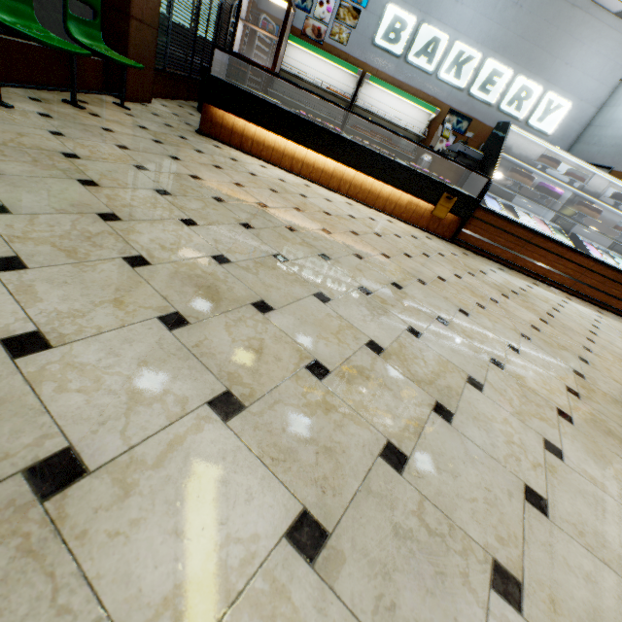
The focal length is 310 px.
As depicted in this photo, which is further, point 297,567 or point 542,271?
point 542,271

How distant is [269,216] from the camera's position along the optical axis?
105 inches

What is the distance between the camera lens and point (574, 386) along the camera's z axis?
224 cm

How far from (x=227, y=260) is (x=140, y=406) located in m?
1.04

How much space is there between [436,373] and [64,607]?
1596 mm

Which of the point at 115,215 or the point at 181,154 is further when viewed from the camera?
the point at 181,154

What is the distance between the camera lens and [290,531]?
807 mm

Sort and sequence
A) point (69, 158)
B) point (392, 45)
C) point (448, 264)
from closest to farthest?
point (69, 158)
point (448, 264)
point (392, 45)

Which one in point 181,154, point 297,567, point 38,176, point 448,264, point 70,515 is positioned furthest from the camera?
point 448,264

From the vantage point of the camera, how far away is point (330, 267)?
228cm

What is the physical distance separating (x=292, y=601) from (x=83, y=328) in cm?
101

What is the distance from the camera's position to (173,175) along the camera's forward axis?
8.43 ft

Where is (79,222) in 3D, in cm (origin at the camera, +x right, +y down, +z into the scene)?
(-115, -44, 154)

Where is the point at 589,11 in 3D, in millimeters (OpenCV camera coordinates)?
(6386, -6876, 7133)

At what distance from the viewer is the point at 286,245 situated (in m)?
2.29

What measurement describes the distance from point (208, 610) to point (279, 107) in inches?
183

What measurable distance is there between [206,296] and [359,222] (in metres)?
2.66

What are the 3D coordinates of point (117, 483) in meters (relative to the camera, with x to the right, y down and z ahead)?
(-0.47, 0.41, 0.75)

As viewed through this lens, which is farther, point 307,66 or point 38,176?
point 307,66

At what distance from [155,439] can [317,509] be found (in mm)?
491

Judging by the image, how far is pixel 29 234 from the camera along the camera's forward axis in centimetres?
133

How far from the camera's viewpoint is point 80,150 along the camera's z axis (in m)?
2.25

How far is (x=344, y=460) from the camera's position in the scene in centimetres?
104
